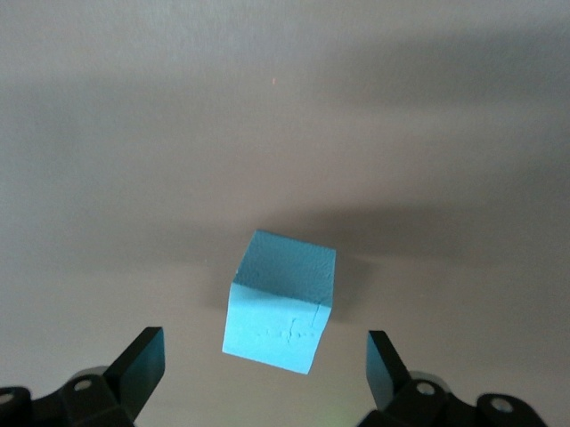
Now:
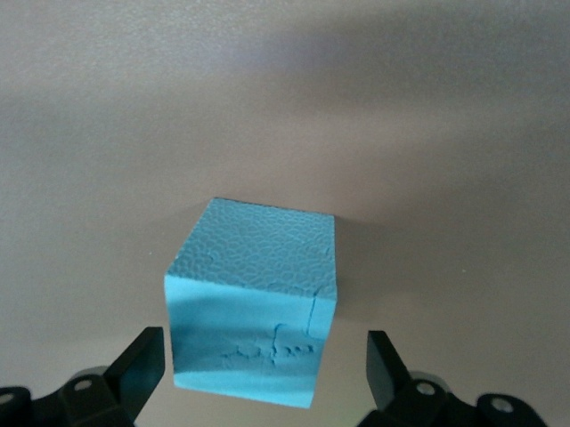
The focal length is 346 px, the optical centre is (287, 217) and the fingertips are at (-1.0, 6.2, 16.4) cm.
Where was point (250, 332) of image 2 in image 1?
[277, 322]
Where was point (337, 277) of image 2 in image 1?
[334, 293]
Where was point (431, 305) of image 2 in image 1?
[398, 317]
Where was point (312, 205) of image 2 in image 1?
[322, 241]
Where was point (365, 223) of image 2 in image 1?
[357, 258]
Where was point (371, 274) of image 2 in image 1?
[358, 291]
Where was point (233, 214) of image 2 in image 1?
[270, 244]
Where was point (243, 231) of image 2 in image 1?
[276, 257]
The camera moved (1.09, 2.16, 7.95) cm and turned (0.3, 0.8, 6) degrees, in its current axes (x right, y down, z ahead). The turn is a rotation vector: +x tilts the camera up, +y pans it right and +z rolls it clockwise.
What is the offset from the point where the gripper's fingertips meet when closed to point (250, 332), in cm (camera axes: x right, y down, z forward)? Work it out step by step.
Match in image 1: (277, 322)
Lens distortion: small
Without the rotation = (277, 322) rotated by (-0.3, -0.8, -6) degrees = (283, 325)
Shift in x = 283 - 250 = 33 px
Pixels from centre = 283 - 287 = -4 px
Depth = (focal length * move right - pixels from centre * move ahead) / shift = (346 * 1.09 - (-4) * 7.95) / 33 = (377.14 - (-31.8)) / 33 = 408.94 / 33 = 12.4 cm
Right of the camera = (x - centre x) * depth / focal length = (250 - 287) * 12.4 / 346 = -1.3 cm
Down from the camera = (y - centre y) * depth / focal length = (332 - 217) * 12.4 / 346 = 4.1 cm
From the fingertips = (right, down, depth) - fingertips = (-1.3, 4.1, 12.4) - (-1.0, 6.2, 16.4) = (-0.3, -2.1, -4.0) cm
If I closed now, would that point be between the fingertips? no
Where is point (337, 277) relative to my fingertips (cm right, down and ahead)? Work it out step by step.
Match in image 1: (334, 293)
Lens distortion: small, but the shift is too small to rely on once the turn is undone
Estimated depth: about 18.2 cm
Right of the camera = (x - centre x) * depth / focal length = (337 - 287) * 18.2 / 346 = 2.6 cm
Down from the camera = (y - centre y) * depth / focal length = (277 - 217) * 18.2 / 346 = 3.2 cm
From the fingertips = (right, down, depth) - fingertips = (2.6, 3.2, 18.2) - (-1.0, 6.2, 16.4) = (3.6, -3.0, 1.8) cm
If I closed now, would that point be between the fingertips? no
